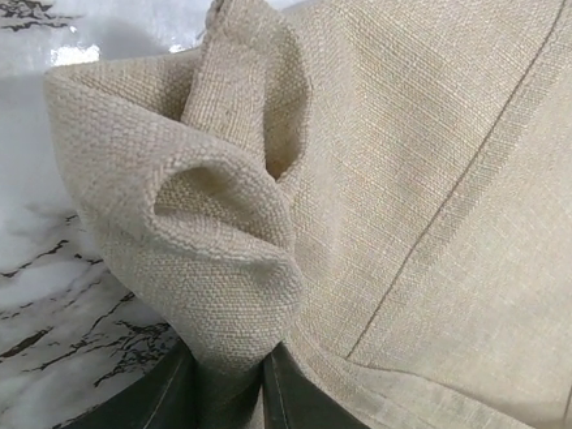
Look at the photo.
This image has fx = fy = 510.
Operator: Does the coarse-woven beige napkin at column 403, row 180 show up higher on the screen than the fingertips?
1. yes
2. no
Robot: 1
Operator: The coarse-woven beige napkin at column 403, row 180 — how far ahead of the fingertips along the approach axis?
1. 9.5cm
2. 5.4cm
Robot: 2
